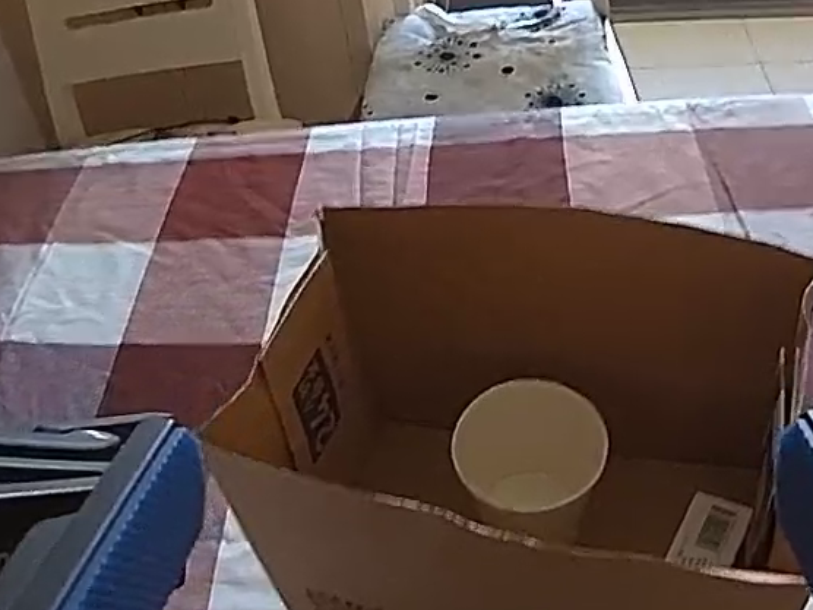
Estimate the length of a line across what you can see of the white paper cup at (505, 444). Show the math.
Real size ≈ 7.1 cm
Opposite edges: (456, 421), (594, 485)
Size in pixels = √((594 - 456)² + (485 - 421)²) = 152 px
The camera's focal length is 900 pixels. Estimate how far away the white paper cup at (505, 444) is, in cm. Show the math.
Depth = focal length · real size / size in pixels = 900 · 7.1 / 152 = 42.0 cm
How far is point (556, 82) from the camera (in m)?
1.314
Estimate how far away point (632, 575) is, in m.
0.273
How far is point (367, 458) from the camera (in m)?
0.465
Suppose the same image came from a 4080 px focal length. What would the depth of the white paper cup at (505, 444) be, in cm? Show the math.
Depth = focal length · real size / size in pixels = 4080 · 7.1 / 152 = 190.6 cm
